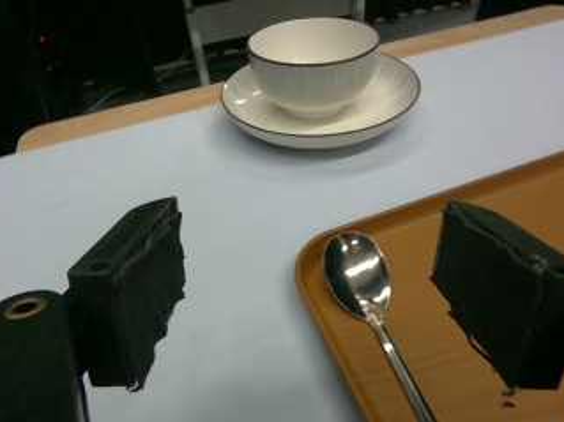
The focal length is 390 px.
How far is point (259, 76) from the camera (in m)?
0.323
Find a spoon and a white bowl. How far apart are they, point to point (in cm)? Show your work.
Spoon: at (356, 269), depth ≈ 21.2 cm
White bowl: at (313, 53), depth ≈ 37.3 cm
Difference in the image plane ≈ 18.6 cm
Depth difference = 37.3 - 21.2 = 16.1 cm
Distance = sqrt(difference in the image plane^2 + depth difference^2) = sqrt(18.6^2 + 16.1^2) = 24.6 cm
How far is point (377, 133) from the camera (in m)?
0.310
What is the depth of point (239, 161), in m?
0.331
